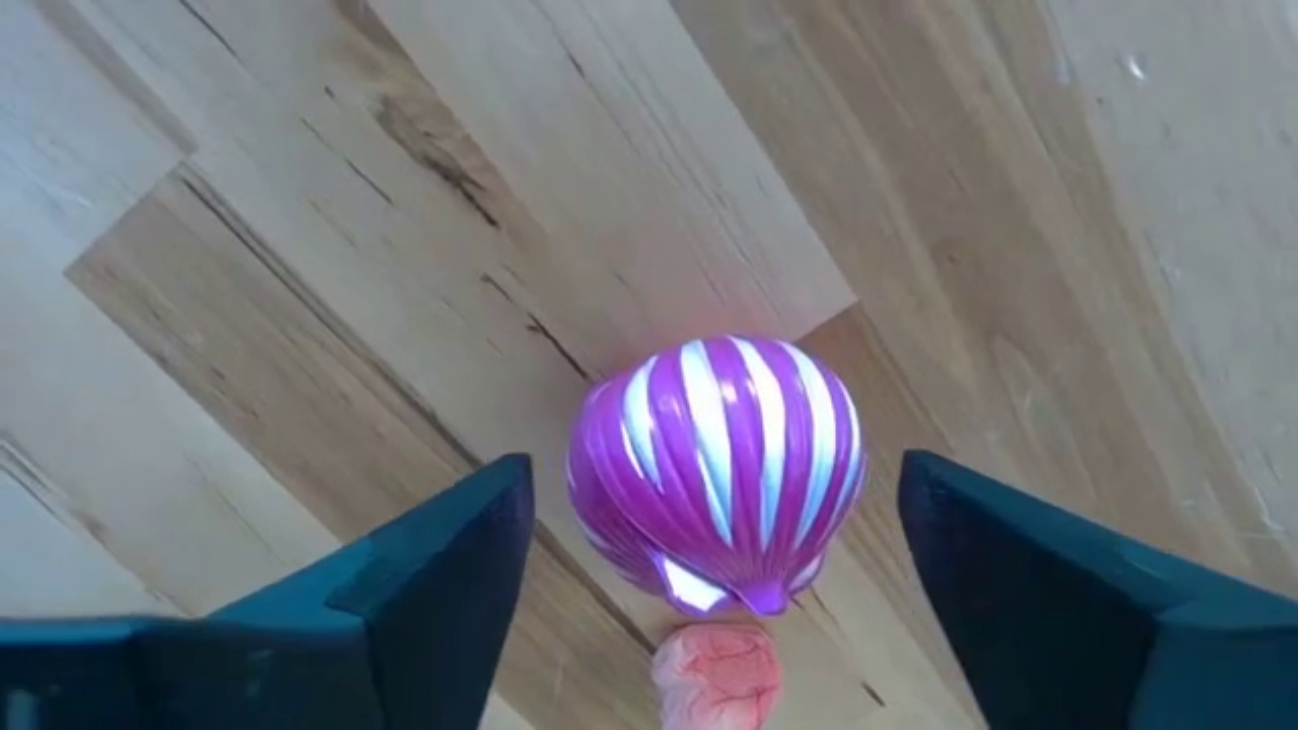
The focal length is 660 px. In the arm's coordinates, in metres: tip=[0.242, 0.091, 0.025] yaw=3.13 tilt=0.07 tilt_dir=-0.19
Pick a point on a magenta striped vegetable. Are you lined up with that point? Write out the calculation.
Magenta striped vegetable: pixel (718, 439)
Spot straight below the gripper: (718, 479)
Gap right in the picture: about -0.001 m
Gap up in the picture: about 0.011 m
Picture right, in the arm's axes = (cos(yaw), sin(yaw)) = (cos(3.13), sin(3.13)) = (-1.000, 0.012)
Picture up, in the arm's axes = (-sin(yaw), cos(yaw)) = (-0.012, -1.000)
Move = gap right * picture right + gap up * picture up = -0.001 * (-1.000, 0.012) + 0.011 * (-0.012, -1.000) = (0.001, -0.011) m
Target = tip + move = (0.242, 0.091) + (0.001, -0.011) = (0.243, 0.080) m
Distance to move = sqrt(0.001^2 + (-0.011)^2) = 0.011 m
Lined up (within 0.02 m)? 0.011 < 0.02, so yes
